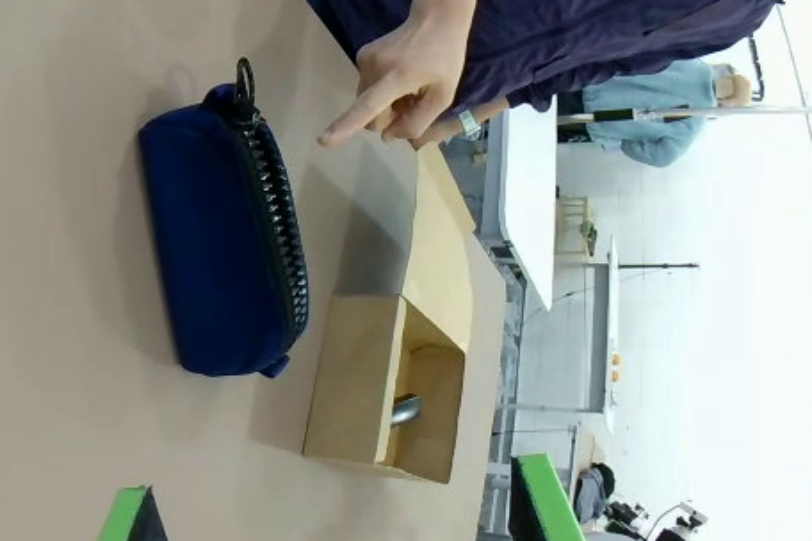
### How long is the pouch at <221, 241> please?
End to end, the pouch at <221, 241> spans about 8.0 inches.

### Need depth of the pouch at <221, 241> from the camera.
Looking through the camera, the pouch at <221, 241> is about 18.2 inches away.

